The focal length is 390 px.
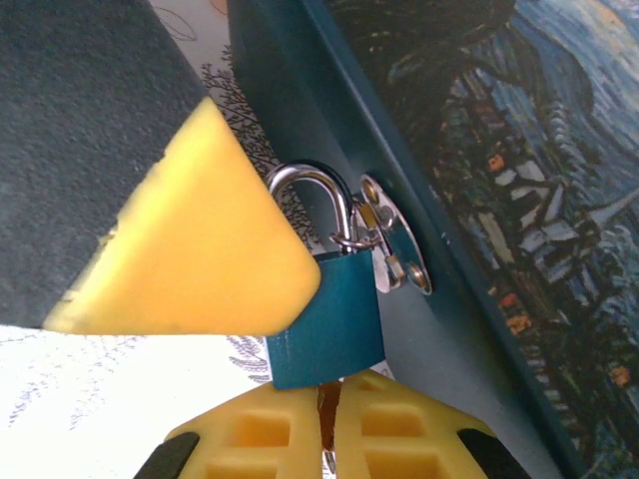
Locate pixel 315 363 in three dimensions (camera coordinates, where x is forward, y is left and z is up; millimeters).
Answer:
(75, 1, -24)

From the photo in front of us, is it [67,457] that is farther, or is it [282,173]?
[67,457]

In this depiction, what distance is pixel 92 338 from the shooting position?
13.0 cm

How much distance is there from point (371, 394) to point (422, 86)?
5.9 cm

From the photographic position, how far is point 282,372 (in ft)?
0.248

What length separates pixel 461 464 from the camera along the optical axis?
56mm

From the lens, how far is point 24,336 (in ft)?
0.421

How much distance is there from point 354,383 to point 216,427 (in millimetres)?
29

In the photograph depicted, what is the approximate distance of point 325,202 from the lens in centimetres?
11.3

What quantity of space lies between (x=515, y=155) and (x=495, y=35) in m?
0.024

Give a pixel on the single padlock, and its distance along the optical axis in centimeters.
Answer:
(327, 324), 7.4 centimeters

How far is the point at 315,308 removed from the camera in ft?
0.241

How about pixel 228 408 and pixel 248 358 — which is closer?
pixel 228 408

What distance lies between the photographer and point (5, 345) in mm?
127

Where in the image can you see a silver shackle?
[315, 190]

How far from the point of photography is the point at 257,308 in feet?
0.205

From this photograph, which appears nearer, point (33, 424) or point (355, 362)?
point (355, 362)

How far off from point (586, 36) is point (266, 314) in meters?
0.081

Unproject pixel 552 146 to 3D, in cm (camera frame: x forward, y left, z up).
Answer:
(7.2, -4.3, 1.7)
